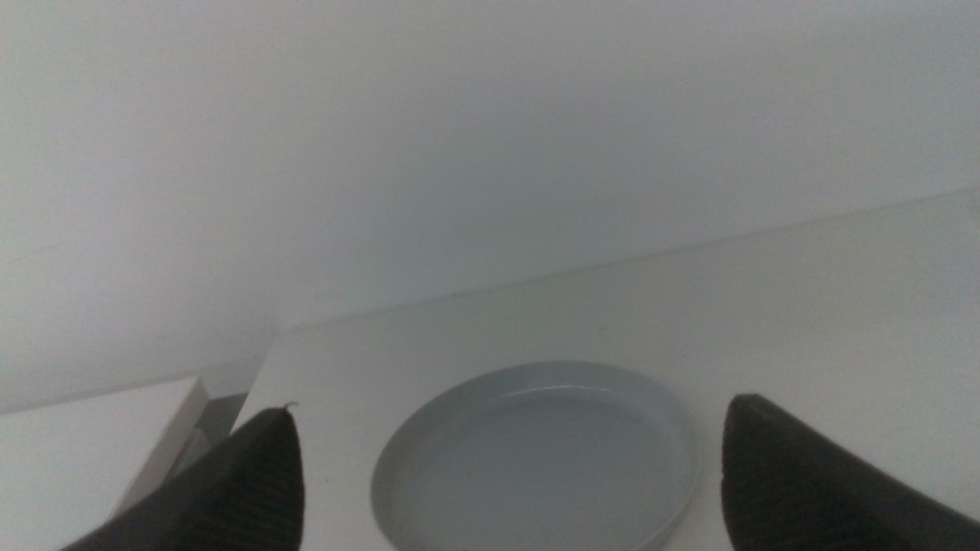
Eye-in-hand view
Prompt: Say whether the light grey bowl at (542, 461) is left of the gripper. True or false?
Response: false

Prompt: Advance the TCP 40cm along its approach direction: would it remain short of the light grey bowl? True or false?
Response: false

